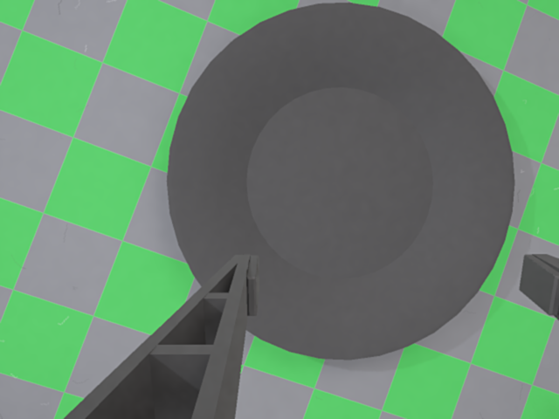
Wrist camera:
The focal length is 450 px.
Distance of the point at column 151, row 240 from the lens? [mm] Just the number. 238
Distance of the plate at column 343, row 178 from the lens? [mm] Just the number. 247
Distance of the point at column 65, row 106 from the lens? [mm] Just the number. 232
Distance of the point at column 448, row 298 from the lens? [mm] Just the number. 243
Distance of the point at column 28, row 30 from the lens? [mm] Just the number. 229
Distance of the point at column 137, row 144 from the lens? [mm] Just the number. 237
